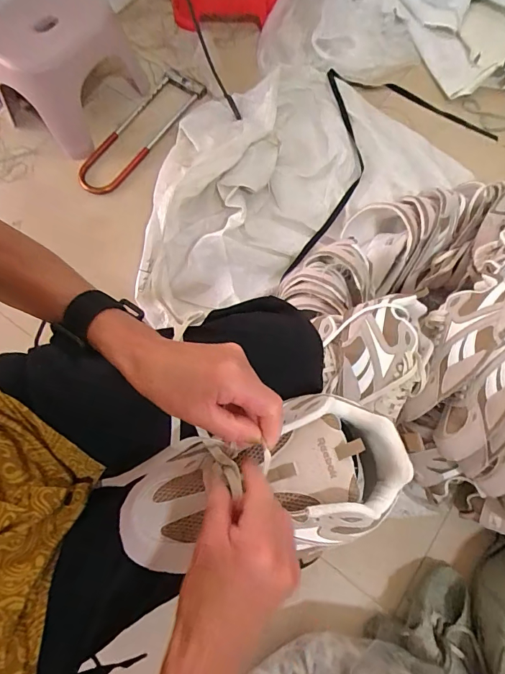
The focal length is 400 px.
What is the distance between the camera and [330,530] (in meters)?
0.327

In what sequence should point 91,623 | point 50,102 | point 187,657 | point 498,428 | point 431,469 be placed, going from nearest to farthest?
point 187,657, point 91,623, point 498,428, point 431,469, point 50,102

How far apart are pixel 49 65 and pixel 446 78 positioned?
95.3 cm

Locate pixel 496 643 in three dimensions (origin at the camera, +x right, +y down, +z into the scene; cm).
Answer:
(36.8, 46.2, 57.7)

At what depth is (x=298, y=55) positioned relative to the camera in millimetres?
1017

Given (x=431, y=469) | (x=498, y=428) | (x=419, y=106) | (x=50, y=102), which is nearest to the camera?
(x=498, y=428)

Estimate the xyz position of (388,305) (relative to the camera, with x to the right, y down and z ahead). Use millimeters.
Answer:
(196, -44, 573)

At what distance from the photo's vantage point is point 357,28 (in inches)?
41.82

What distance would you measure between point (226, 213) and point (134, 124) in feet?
1.252

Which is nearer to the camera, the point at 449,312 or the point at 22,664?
the point at 22,664

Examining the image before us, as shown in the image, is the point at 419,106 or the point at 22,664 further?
the point at 419,106

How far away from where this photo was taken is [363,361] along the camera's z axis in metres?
0.568

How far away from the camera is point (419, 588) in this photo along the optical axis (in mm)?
625

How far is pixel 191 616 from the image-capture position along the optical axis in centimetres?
23.2

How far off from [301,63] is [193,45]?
288 mm

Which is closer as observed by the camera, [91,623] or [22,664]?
[22,664]

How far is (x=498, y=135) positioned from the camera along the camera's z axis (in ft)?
3.389

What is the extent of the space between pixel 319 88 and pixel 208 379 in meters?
0.987

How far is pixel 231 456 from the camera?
33.7 cm

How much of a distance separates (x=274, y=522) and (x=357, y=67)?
118.4 centimetres

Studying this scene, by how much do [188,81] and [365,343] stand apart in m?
0.864

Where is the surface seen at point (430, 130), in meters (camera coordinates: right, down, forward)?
(0.467, -0.538, 1.062)

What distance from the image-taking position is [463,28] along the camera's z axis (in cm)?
108.2
